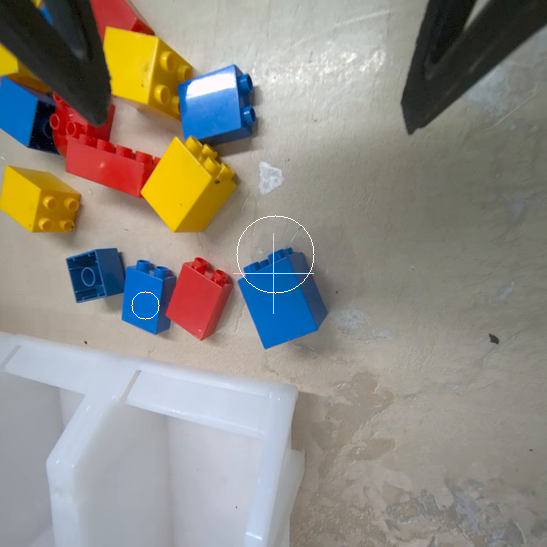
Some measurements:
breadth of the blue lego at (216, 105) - 4 cm
